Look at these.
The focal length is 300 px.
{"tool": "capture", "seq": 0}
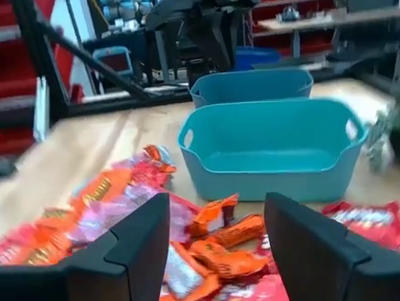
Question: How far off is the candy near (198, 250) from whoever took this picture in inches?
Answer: That's 10.5in.

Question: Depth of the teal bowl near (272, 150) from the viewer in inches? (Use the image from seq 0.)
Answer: The depth is 17.6in.

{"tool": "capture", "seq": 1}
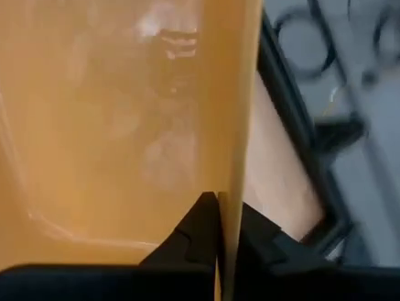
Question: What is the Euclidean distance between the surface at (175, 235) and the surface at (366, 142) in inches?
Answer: My estimate is 14.3in.

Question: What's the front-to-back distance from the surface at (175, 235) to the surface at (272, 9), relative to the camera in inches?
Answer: Approximately 8.9in.

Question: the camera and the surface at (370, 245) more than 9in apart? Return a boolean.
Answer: true

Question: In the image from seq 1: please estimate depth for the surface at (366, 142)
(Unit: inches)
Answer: Approximately 14.4in.

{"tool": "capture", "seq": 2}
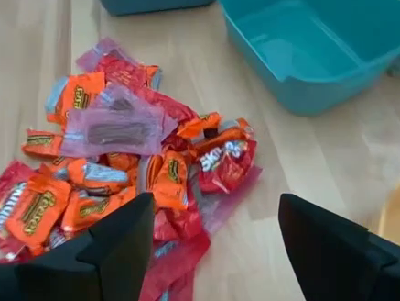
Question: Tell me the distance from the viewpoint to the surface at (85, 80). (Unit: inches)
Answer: That's 14.6in.

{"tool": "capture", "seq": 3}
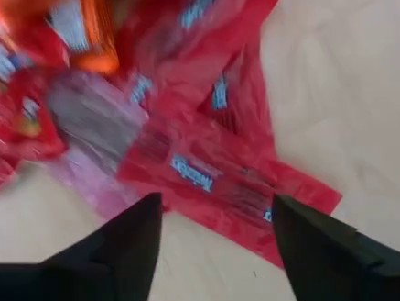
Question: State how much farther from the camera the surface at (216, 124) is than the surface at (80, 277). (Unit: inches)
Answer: It's 4.4in deeper.

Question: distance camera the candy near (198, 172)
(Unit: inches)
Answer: Roughly 6.2in from the viewpoint.

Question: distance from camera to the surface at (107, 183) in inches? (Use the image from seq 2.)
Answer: About 11.8in.

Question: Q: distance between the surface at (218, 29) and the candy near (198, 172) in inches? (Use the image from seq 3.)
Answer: They're about 2.8in apart.

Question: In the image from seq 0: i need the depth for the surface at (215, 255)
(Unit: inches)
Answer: Estimated at 10.1in.

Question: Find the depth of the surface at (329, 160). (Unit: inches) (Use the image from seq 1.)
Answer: Roughly 11.4in from the viewpoint.

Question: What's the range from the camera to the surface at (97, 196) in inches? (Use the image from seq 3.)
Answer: The surface at (97, 196) sits about 6.6in away.

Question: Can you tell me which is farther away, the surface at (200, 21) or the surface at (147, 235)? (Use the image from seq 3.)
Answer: My answer is the surface at (200, 21).

